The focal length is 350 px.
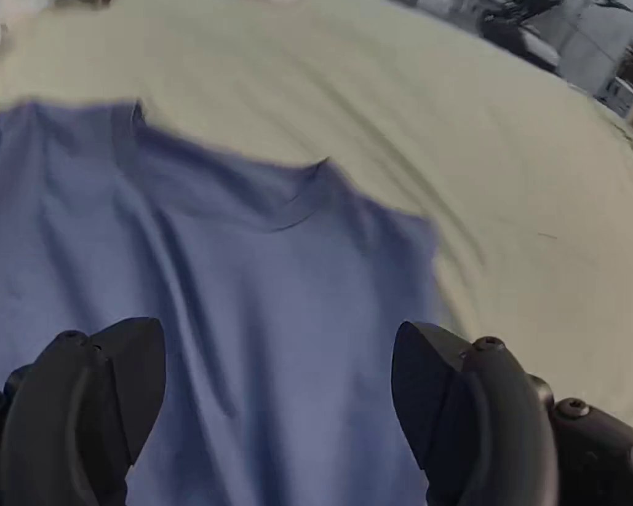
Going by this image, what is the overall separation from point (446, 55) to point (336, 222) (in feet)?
1.12

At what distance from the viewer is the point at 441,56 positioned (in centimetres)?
39.0

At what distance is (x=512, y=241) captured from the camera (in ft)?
0.88

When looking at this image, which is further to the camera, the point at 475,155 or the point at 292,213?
the point at 475,155

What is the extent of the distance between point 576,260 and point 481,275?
0.15m

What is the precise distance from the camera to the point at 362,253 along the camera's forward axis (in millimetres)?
215

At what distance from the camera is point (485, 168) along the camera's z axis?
11.91 inches

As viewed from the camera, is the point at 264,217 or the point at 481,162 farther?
the point at 481,162

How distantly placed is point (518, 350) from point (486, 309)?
0.04 m

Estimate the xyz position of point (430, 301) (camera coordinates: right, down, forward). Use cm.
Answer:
(7.1, 3.2, 21.3)

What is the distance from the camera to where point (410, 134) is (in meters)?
0.28

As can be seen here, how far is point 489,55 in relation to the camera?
18.22 inches

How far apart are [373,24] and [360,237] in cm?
31.6

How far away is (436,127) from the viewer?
0.997ft

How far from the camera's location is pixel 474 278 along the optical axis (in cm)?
23.7

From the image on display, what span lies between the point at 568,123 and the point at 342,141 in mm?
463

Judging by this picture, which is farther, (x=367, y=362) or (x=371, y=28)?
(x=371, y=28)

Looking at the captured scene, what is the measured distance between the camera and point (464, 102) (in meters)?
0.35

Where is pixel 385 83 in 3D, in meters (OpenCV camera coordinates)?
(0.071, -0.164, 0.311)

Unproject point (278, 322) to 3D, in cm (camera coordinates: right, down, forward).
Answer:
(-1.9, 3.6, 18.0)

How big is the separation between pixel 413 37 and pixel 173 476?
1.643 ft
